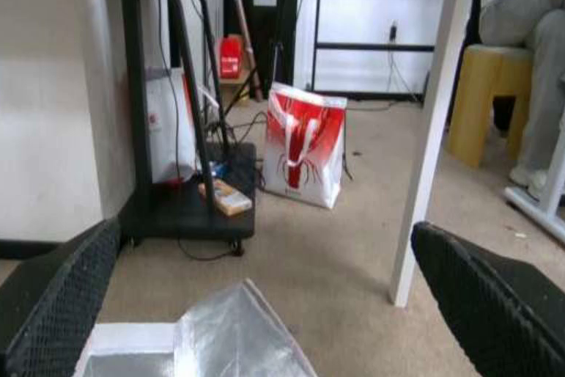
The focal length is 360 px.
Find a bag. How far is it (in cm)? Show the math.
Pixel: (304, 152)
Opposite edges: (266, 142), (343, 148)
Size in pixels = sqrt((343 - 266)^2 + (148 - 142)^2) = 77 px
Real size ≈ 27.8 cm
Distance from the camera = focal length * real size / size in pixels = 360 * 27.8 / 77 = 130.0 cm
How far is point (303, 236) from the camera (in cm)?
115.3
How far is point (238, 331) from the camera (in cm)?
42.5
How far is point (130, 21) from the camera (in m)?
0.925
